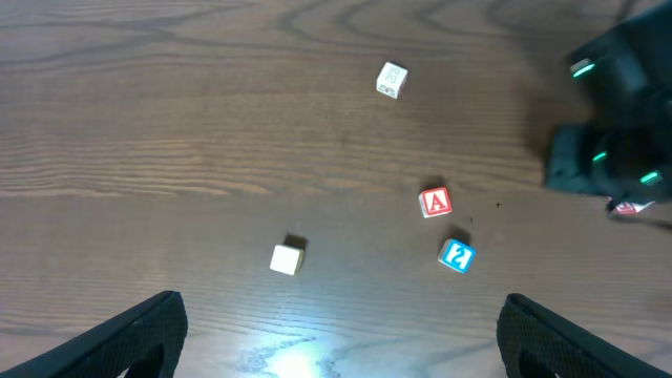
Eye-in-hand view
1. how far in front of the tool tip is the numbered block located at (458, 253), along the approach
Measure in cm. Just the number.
25.1
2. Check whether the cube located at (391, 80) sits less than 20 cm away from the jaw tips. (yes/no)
no
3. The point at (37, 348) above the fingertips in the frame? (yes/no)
no
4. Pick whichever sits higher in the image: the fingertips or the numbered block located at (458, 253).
the numbered block located at (458, 253)
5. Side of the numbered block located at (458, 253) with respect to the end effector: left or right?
right
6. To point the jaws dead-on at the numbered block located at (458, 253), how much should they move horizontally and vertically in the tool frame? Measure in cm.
right by 13.8; down by 16.8
